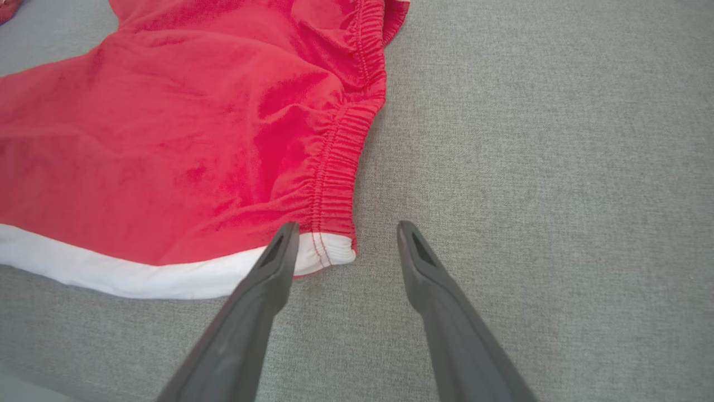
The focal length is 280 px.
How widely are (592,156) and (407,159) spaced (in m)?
0.103

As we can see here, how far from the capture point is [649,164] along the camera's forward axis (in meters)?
0.146

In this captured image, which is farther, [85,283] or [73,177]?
[73,177]

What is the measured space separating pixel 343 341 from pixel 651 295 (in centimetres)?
15.6

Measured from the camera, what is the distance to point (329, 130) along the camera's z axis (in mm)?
132

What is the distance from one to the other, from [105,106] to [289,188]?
0.542 ft

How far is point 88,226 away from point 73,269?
1.02 inches

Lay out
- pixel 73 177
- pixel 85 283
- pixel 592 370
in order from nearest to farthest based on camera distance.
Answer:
pixel 592 370 < pixel 85 283 < pixel 73 177

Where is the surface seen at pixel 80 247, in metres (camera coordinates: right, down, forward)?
(-0.165, 0.028, 0.157)

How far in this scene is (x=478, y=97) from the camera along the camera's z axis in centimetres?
16.8

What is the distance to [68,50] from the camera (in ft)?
0.739

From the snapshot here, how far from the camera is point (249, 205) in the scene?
15.0 centimetres

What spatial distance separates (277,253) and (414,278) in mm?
45

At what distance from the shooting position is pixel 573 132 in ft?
0.510

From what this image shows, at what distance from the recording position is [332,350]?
13.7cm

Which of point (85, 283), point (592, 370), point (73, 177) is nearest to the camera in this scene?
point (592, 370)

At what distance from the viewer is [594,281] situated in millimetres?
133

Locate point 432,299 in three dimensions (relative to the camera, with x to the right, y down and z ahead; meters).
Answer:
(0.021, 0.028, 0.077)

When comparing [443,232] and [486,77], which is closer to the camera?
[443,232]

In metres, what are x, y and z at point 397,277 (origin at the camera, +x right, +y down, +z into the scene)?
(0.021, 0.040, 0.141)

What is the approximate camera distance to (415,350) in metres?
0.133

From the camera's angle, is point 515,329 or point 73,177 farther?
point 73,177

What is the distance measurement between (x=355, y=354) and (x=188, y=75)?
200 mm
